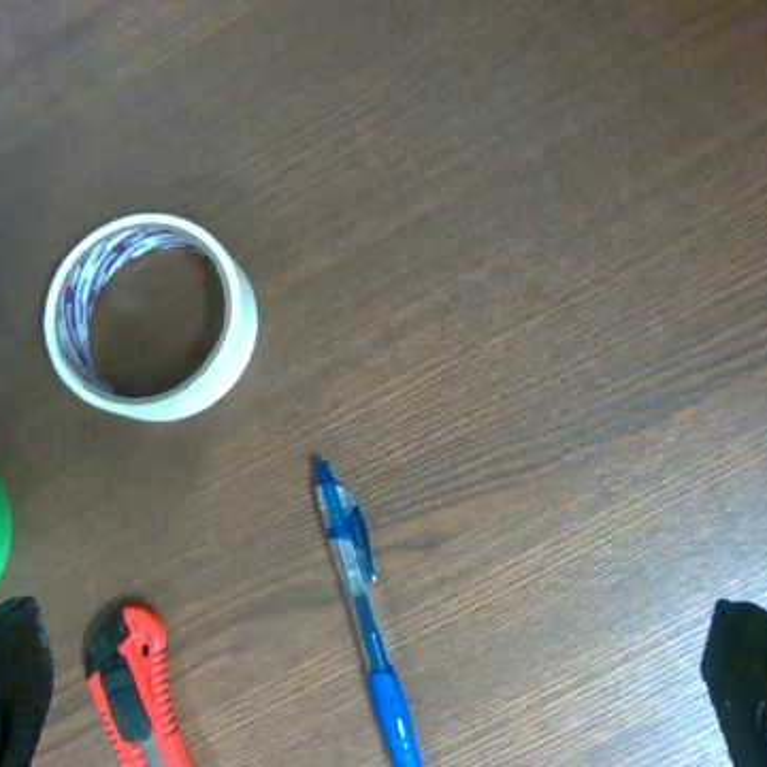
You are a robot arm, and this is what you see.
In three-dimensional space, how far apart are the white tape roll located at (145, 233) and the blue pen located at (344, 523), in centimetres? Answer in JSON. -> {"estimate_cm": 16}
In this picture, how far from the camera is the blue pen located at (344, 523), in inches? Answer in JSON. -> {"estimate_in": 11}
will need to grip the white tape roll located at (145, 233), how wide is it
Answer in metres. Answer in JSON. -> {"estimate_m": 0.09}
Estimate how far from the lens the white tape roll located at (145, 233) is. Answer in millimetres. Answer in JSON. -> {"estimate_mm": 314}
